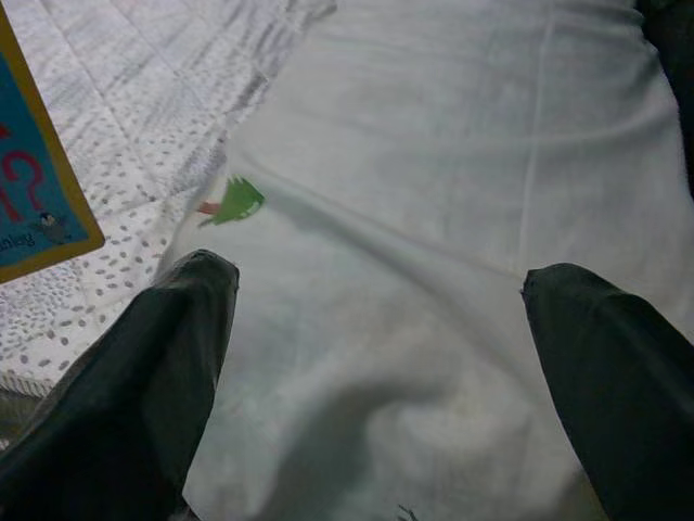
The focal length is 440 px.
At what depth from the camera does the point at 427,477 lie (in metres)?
0.195

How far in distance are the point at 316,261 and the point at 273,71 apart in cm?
45.3

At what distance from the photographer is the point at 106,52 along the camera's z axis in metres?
0.621

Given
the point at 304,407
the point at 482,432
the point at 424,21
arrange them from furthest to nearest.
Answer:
1. the point at 424,21
2. the point at 304,407
3. the point at 482,432

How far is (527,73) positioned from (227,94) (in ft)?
1.305

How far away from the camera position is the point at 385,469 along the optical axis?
207 mm

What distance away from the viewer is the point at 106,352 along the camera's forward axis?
2.46 inches

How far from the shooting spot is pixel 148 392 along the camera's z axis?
60mm

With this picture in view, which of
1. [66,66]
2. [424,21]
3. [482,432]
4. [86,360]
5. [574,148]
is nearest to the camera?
[86,360]

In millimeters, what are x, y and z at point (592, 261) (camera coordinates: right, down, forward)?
(109, 2, 197)

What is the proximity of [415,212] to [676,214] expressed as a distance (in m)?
0.126

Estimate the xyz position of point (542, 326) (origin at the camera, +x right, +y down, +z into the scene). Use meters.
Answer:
(0.042, 0.015, 0.096)

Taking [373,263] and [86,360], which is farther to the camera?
[373,263]

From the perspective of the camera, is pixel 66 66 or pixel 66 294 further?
pixel 66 66

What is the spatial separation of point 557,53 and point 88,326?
0.395 m

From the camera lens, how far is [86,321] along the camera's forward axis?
0.354 meters

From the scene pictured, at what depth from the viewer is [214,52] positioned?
2.027 feet

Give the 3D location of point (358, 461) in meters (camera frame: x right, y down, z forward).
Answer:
(0.004, 0.097, 0.209)

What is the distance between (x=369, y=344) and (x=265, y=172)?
126 millimetres

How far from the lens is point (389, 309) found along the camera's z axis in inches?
7.85

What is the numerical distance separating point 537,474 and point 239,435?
13.9cm

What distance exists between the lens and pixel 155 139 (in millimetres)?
499

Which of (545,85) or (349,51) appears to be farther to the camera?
(349,51)
